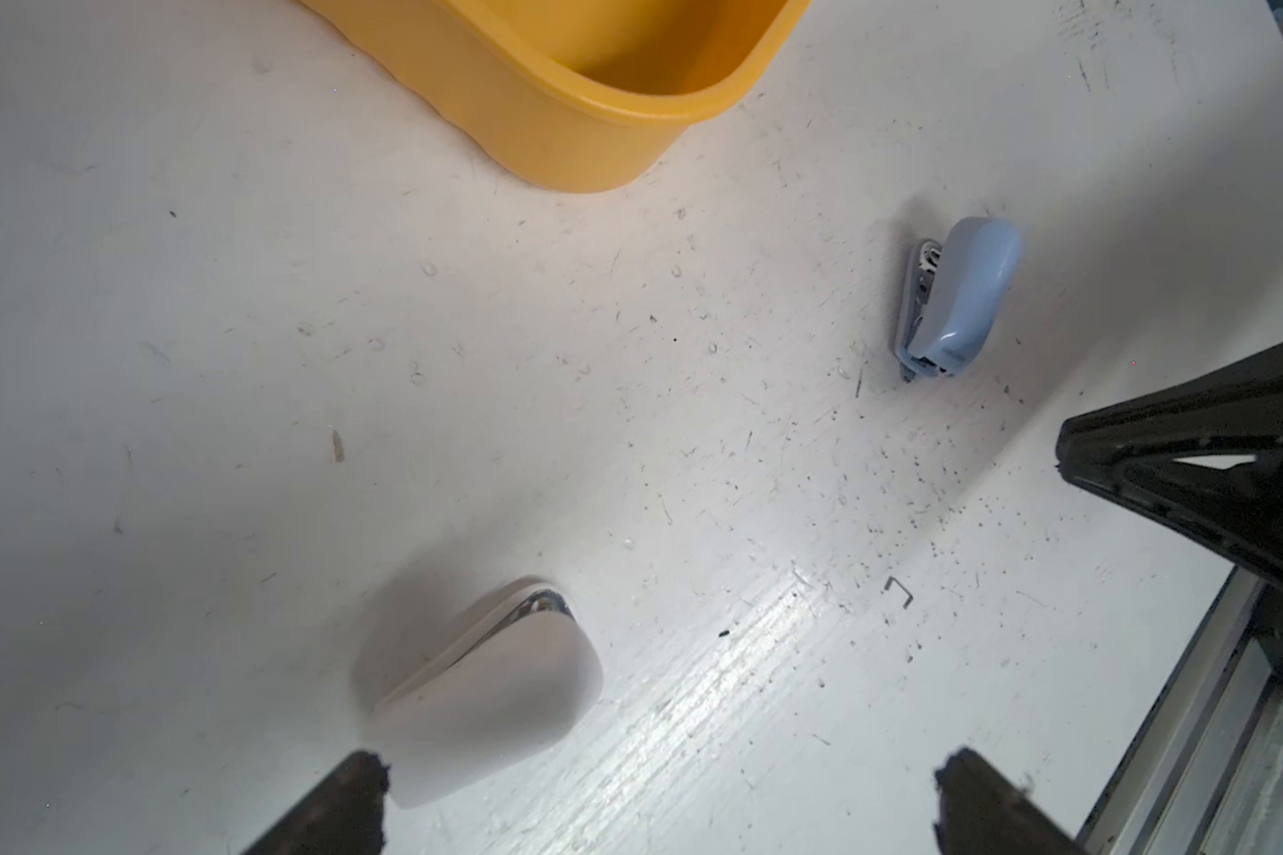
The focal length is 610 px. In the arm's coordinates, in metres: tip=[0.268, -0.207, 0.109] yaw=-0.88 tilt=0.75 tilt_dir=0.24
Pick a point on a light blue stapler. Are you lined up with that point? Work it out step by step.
Light blue stapler: at (956, 296)
Spot straight below the gripper: (566, 708)
Error right in the image ≈ 0.151 m
Error up in the image ≈ 0.124 m
Image right, in the arm's axes = (cos(yaw), sin(yaw)) = (cos(-0.88), sin(-0.88)) = (0.637, -0.771)
Image up, in the arm's axes = (-sin(yaw), cos(yaw)) = (0.771, 0.637)
Move = error right × image right + error up × image up = 0.151 × (0.637, -0.771) + 0.124 × (0.771, 0.637) = (0.192, -0.037) m
Target = tip + move = (0.268, -0.207) + (0.192, -0.037) = (0.460, -0.244) m
Length of the move = √(0.192² + (-0.037)²) = 0.196 m
Lined up (within 0.02 m)? 0.196 ≥ 0.02, so no
